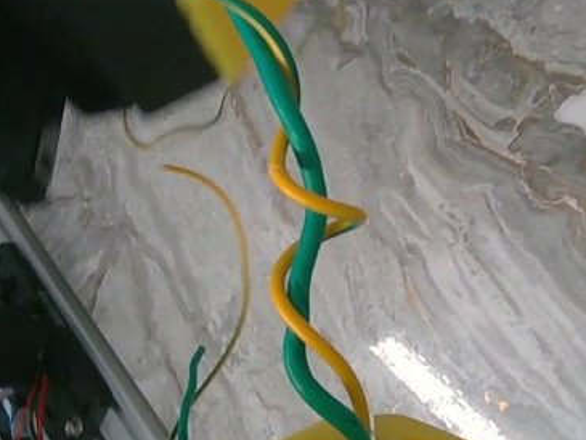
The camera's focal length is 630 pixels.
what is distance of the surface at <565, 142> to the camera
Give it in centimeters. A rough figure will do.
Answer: 25
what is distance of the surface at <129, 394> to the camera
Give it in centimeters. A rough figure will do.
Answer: 44
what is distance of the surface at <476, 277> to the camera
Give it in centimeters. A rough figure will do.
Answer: 27
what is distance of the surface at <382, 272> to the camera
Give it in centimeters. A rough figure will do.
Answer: 31
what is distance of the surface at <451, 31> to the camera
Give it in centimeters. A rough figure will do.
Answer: 29
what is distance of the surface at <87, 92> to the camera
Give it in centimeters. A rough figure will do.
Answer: 20
